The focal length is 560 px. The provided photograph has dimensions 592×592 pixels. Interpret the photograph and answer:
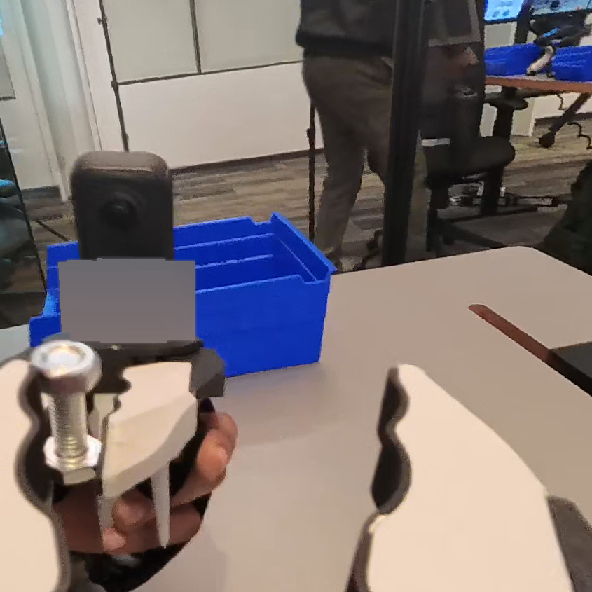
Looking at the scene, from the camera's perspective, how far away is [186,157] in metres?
5.102

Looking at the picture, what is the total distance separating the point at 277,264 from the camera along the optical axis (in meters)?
0.721

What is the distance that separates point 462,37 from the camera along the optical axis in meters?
1.916

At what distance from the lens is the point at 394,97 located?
134.3 cm

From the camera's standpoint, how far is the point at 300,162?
524.0 centimetres

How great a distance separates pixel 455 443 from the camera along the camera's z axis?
10.1 cm

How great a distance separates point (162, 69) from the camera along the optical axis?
16.107 ft

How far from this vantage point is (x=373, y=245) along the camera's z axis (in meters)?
3.032
